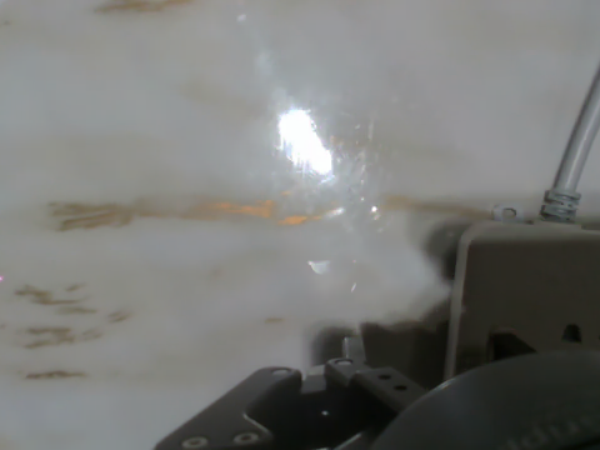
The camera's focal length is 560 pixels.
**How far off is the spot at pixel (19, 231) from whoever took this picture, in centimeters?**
The spot at pixel (19, 231) sits about 27 centimeters away.

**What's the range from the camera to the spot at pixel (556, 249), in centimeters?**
I'd say 21 centimeters.

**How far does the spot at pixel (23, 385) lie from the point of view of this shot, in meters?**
Approximately 0.27 meters.

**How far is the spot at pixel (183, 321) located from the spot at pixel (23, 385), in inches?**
About 3 inches apart.

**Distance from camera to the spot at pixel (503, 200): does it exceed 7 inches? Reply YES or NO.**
YES

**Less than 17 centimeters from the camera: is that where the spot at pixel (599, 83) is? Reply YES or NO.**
NO

